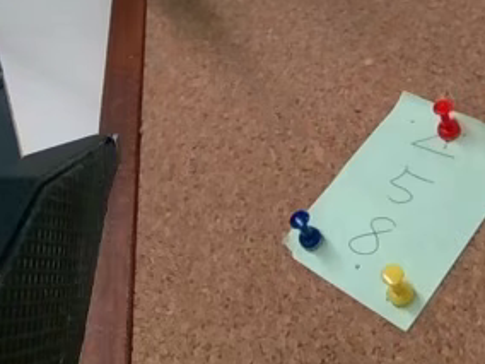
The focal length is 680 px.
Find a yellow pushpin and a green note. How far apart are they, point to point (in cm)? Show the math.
Yellow pushpin: pixel (398, 293), depth: about 20.0 cm
Green note: pixel (405, 204), depth: about 22.0 cm
Offset across the image: about 2.4 cm
Depth offset = 22.0 - 20.0 = 2.0 cm
Straight-line distance = sqrt(offset across the image^2 + depth offset^2) = sqrt(2.4^2 + 2.0^2) = 3.1 cm
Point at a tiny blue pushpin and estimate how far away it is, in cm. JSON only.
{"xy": [311, 236], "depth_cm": 21.7}
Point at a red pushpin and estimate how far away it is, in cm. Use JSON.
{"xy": [444, 108], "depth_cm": 23.0}
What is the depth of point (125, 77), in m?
0.294
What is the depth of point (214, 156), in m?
0.253
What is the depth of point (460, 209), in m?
0.214
